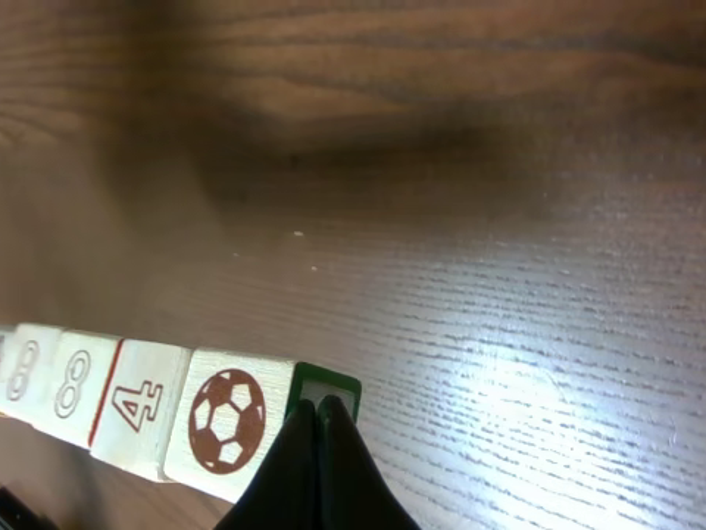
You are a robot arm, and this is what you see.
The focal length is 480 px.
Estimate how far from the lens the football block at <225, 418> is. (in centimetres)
about 11.1 centimetres
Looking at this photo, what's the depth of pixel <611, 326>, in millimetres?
about 164 millimetres
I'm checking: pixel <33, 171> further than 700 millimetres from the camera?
nope
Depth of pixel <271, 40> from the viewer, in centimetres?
about 21.3 centimetres
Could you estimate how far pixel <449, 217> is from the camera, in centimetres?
about 18.6 centimetres
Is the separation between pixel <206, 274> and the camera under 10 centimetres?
nope
